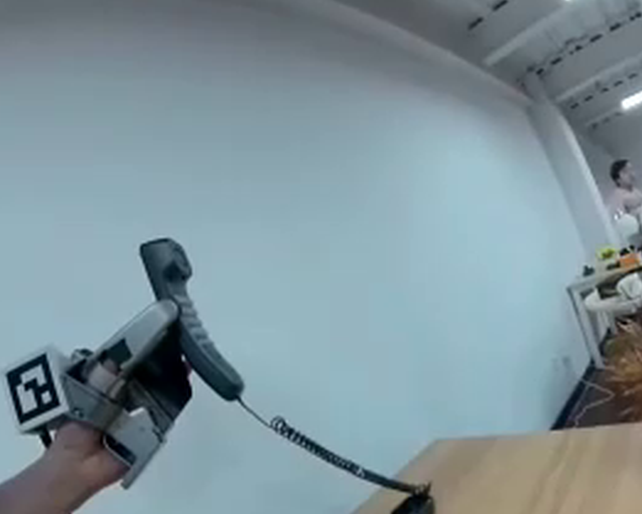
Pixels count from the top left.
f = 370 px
Prompt: how far away is the handset from the camera in this shot
(Unit: inches) Just the number.
Response: 13.2

